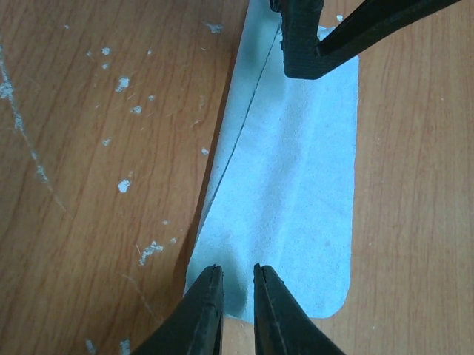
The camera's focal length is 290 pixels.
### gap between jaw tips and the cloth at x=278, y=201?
about 3.9 cm

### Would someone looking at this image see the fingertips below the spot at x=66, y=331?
no

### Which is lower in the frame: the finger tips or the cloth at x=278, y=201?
the finger tips

